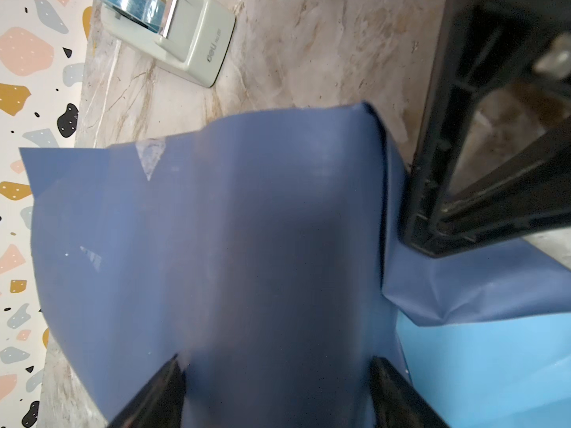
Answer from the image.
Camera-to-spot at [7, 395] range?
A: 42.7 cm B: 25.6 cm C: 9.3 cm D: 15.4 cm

A

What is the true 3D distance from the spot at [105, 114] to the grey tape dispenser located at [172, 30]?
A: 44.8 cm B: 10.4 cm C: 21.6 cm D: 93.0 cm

C

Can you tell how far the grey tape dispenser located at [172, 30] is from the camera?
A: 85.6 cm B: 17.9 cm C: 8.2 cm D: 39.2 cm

B

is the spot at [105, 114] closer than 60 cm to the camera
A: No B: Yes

B

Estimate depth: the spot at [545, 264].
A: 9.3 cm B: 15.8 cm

A

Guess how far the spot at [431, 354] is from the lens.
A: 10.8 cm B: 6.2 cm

A

